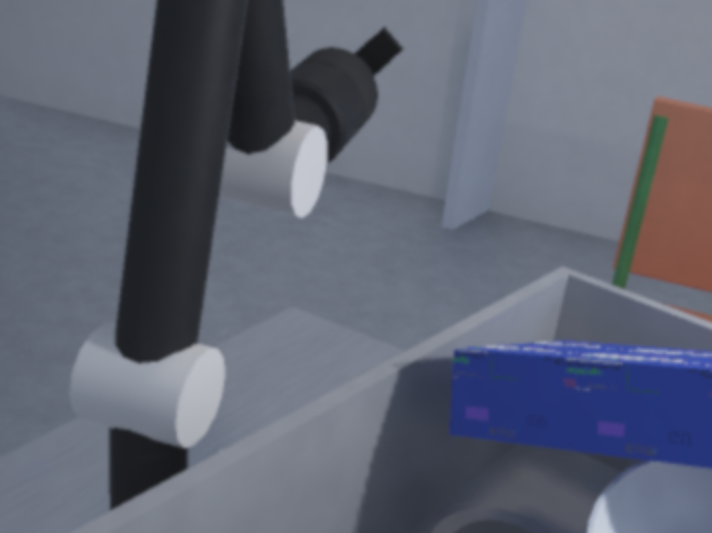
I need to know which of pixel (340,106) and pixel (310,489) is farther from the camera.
Pixel (340,106).

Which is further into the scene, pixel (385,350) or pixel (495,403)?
Pixel (385,350) is further.

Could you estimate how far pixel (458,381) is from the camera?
It's about 23.8 inches away.

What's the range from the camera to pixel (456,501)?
About 30.6 inches.

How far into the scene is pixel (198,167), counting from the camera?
It's 21.5 inches away.

